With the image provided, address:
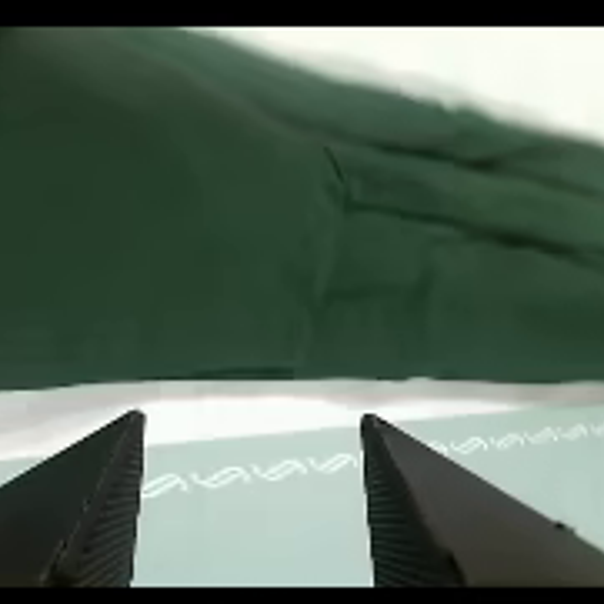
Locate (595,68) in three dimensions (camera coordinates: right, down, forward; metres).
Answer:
(0.206, -0.164, 0.575)

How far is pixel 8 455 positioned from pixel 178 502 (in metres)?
0.083

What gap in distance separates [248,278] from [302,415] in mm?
81

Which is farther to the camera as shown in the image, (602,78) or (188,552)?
(602,78)

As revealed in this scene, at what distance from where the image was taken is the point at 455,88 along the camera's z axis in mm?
486

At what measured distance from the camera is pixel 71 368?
0.327 metres

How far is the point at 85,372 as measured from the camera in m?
0.331

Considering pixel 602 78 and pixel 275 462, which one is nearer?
pixel 275 462

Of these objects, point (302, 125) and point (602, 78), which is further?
point (602, 78)

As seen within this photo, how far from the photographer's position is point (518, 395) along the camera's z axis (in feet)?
1.679

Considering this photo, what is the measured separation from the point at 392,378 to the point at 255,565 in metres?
0.126

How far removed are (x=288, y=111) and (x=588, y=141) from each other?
26.2 centimetres

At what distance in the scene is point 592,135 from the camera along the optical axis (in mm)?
570

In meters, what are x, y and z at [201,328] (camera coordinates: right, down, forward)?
(-0.045, 0.012, 0.360)

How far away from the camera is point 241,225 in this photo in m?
0.367

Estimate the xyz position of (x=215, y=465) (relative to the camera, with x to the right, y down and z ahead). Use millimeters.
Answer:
(-41, 77, 376)

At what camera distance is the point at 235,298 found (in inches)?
14.47

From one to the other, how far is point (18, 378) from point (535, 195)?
340mm

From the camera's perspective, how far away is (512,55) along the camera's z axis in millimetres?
520

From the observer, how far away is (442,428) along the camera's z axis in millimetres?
468

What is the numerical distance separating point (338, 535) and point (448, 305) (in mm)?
139
